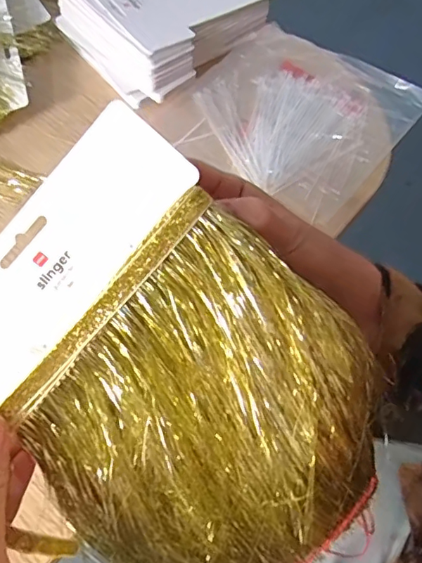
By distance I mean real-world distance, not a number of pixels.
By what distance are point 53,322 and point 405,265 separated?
5.946 ft

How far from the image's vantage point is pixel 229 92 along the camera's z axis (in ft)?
1.79

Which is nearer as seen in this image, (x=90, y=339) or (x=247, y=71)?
(x=90, y=339)

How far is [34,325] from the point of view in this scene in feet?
0.83

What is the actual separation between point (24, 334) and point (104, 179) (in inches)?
3.41

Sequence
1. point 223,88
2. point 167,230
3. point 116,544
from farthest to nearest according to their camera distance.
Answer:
point 223,88, point 116,544, point 167,230

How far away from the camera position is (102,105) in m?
0.53

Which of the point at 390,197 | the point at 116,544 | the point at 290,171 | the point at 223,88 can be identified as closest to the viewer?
the point at 116,544

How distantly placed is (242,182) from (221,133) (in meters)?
0.23

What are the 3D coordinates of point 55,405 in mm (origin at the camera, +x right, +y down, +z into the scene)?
(-73, 58, 239)

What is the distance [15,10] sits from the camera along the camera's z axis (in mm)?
543

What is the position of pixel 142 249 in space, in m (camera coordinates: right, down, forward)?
(-0.031, -0.014, 0.228)

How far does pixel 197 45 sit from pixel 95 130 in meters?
0.34

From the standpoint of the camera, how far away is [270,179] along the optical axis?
487 mm

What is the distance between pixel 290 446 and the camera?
0.24m

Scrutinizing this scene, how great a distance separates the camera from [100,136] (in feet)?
0.78

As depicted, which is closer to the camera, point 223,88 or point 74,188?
point 74,188

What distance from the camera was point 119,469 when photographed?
0.24m

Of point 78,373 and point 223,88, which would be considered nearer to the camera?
point 78,373

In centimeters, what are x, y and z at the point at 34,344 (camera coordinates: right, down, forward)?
(-8.7, 3.1, 25.2)

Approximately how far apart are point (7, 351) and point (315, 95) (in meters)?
0.43

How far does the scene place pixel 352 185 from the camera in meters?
0.50

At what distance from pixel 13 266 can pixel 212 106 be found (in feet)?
1.15
